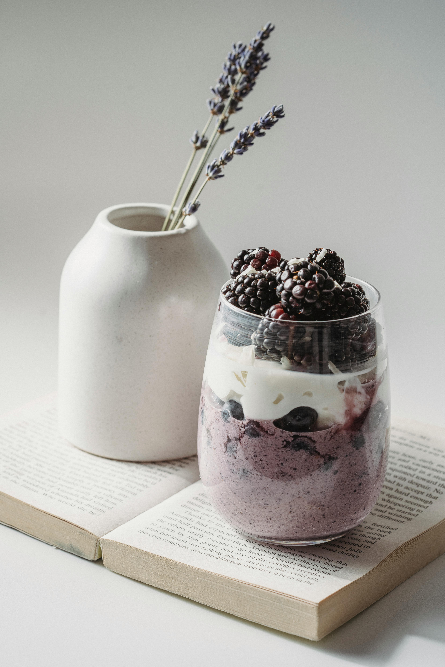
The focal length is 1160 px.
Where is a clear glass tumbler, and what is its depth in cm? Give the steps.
Pixel: (294, 423)
Opposite edges: (282, 543), (346, 277)
Span in the image = √((346 − 282)² + (543 − 277)²) = 274 px
Real span ≈ 11.9 cm
Distance from the camera = focal length × real span ÷ span in the image = 1160 × 11.9 ÷ 274 = 50.4 cm
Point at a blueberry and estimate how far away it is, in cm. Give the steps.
Pixel: (297, 420)
Opposite edges: (274, 425), (317, 415)
Span in the image = √((317 − 274)² + (425 − 415)²) = 44 px
Real span ≈ 1.9 cm
Distance from the camera = focal length × real span ÷ span in the image = 1160 × 1.9 ÷ 44 = 50.1 cm
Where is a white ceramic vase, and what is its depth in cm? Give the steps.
Pixel: (137, 333)
Opposite edges: (123, 457), (149, 205)
Span in the image = √((149 − 123)² + (457 − 205)²) = 253 px
Real span ≈ 13.2 cm
Distance from the camera = focal length × real span ÷ span in the image = 1160 × 13.2 ÷ 253 = 60.5 cm
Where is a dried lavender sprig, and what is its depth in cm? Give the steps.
Pixel: (245, 69)
Opposite edges: (171, 227), (269, 21)
Span in the image = √((269 − 171)² + (227 − 21)²) = 228 px
Real span ≈ 10.8 cm
Distance from the camera = focal length × real span ÷ span in the image = 1160 × 10.8 ÷ 228 = 54.9 cm
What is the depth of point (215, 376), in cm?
51.8
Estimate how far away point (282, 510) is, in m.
0.516
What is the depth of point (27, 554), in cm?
55.3
